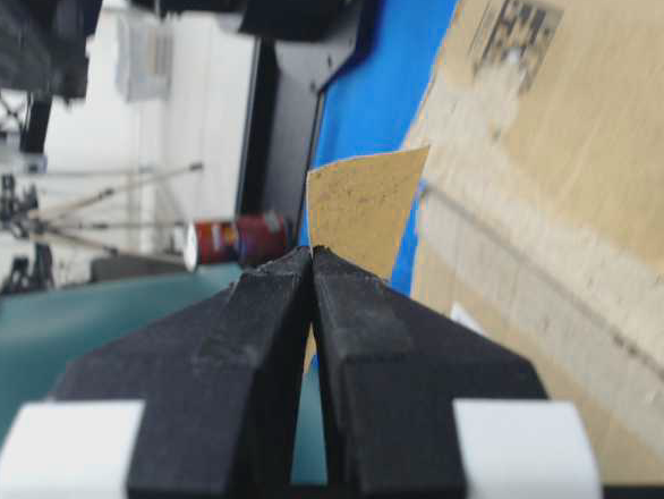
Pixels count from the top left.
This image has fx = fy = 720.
Query: Please tell me the depth of the surface at (474, 24) as seen from the camera. (Unit: inches) A rough figure will do.
Result: That's 10 inches.
Query: Which of the surface at (632, 445) and the surface at (346, 78) is the camera farther from?
Result: That would be the surface at (346, 78).
Query: Is it the case that the surface at (636, 373) is closer to the camera than the surface at (269, 191)? Reply YES or NO.
Result: YES
Query: Give me the range from the camera to the surface at (295, 7). (Unit: inches) A rough figure will do.
Result: Maybe 21 inches.
